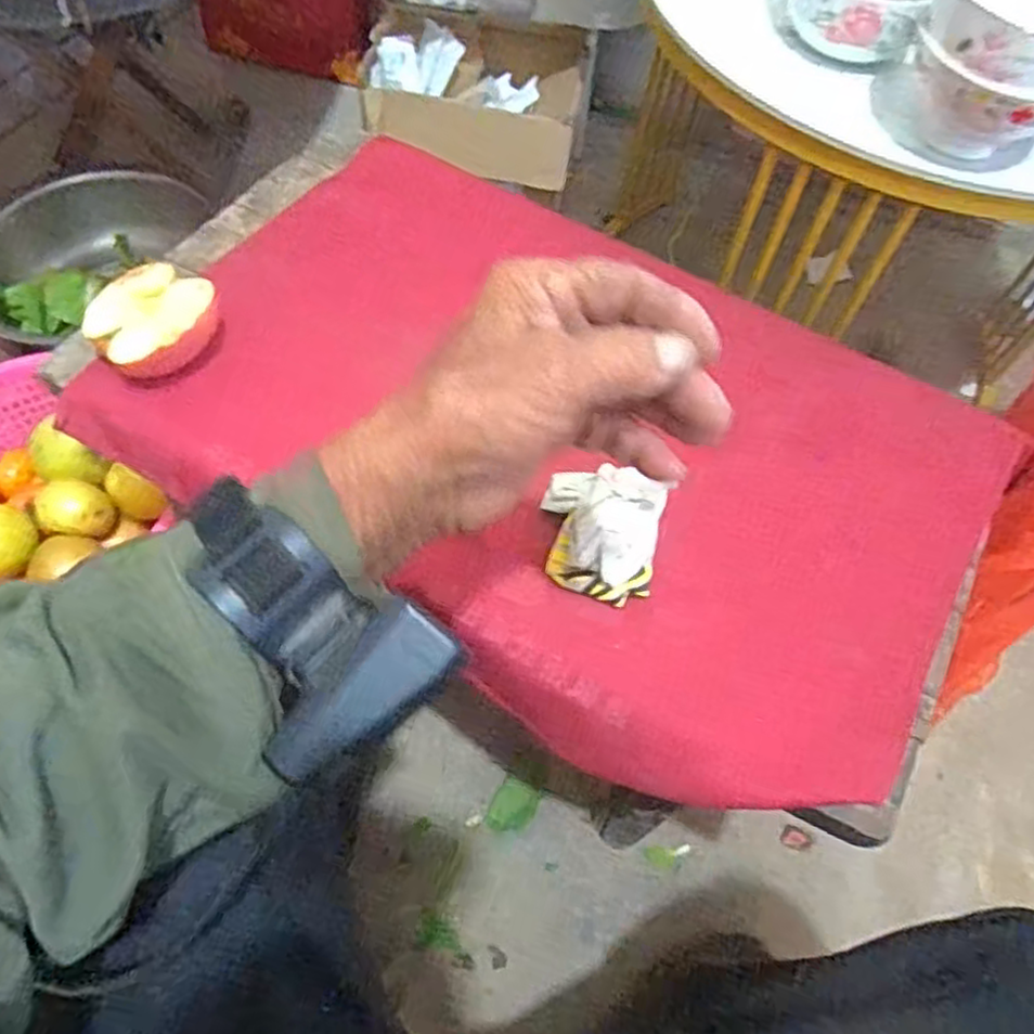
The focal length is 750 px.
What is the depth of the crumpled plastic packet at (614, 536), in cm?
50.3
